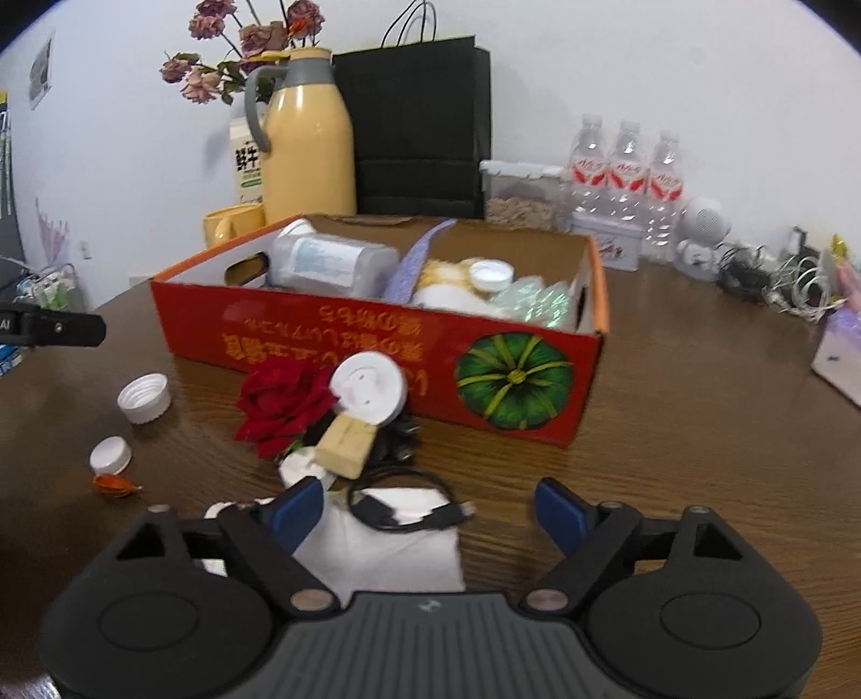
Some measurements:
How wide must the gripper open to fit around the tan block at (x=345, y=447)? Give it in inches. 1 inch
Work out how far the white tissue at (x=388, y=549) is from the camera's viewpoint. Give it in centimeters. 15 centimeters
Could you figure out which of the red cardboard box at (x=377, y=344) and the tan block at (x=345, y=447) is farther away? the red cardboard box
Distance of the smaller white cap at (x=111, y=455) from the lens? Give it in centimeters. 18 centimeters
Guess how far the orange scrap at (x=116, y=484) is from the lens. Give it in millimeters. 163 millimeters
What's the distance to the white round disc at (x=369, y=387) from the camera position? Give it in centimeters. 20 centimeters
